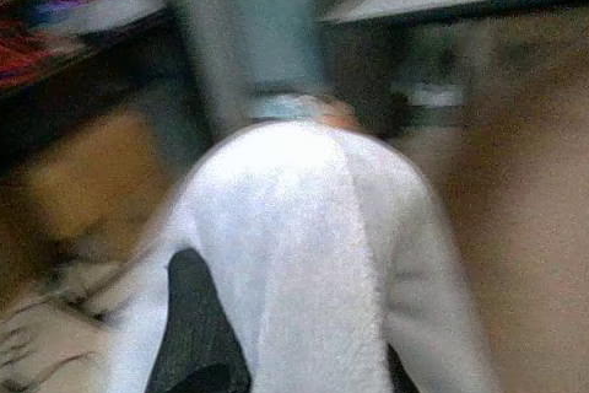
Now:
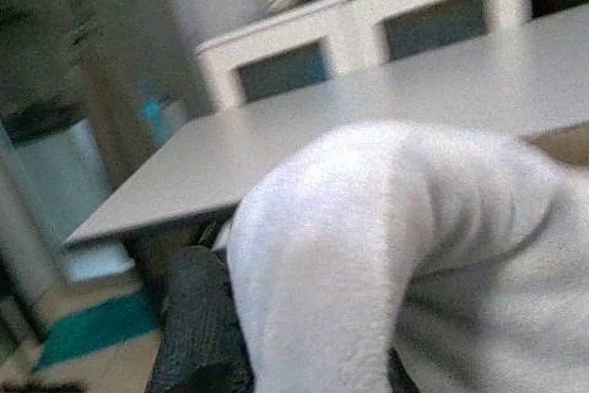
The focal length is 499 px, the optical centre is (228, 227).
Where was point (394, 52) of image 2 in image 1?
out of view
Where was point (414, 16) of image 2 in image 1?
out of view
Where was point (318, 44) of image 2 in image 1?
out of view
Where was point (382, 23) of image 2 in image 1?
out of view
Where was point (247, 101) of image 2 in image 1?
out of view
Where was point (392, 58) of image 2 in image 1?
out of view
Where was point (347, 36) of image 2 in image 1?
out of view
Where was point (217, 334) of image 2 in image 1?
on the gripper
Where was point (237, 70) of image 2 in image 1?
out of view
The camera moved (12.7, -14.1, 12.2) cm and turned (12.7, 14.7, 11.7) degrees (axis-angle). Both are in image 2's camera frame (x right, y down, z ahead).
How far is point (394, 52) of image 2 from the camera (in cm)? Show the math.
Same point in image 1: out of view, so can't triangulate
Depth by eye ~ 102.7 cm
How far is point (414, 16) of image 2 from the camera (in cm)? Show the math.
Same point in image 1: out of view, so can't triangulate
Depth by eye ~ 101.2 cm
